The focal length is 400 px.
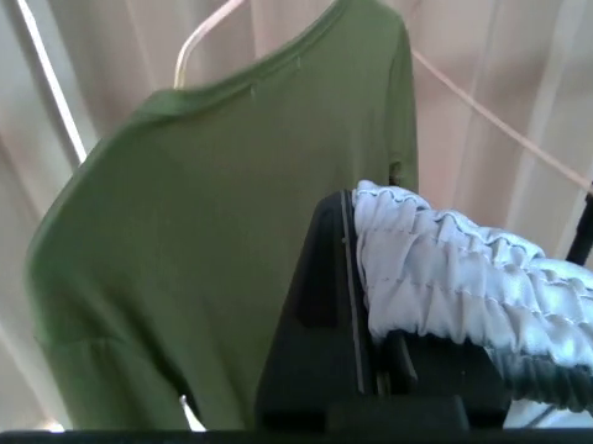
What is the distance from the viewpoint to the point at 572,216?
0.802 meters

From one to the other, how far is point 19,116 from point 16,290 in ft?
1.028

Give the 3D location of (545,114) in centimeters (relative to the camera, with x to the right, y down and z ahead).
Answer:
(41.7, -18.2, 63.8)

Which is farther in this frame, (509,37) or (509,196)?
(509,196)

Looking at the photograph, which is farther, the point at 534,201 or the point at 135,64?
the point at 534,201

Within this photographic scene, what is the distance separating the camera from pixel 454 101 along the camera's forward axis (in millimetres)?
605

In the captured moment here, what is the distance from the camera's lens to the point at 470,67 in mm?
574

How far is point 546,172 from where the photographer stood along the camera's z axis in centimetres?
71.5

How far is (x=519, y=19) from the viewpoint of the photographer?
543mm

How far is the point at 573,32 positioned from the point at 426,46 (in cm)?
23.4

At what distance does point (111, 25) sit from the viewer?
1.558 feet

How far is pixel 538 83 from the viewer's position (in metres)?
0.605

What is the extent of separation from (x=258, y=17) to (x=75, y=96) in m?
0.246

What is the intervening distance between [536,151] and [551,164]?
0.191 ft

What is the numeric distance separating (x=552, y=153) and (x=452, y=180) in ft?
0.642

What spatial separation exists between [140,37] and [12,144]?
0.219 metres

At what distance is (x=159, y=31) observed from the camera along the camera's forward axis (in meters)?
0.484

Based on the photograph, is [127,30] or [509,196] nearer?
[127,30]

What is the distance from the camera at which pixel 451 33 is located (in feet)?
1.779

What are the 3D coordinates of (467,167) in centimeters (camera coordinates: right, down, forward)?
(30.0, -9.7, 68.2)

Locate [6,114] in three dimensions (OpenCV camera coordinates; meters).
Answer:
(-0.352, -0.132, 0.512)
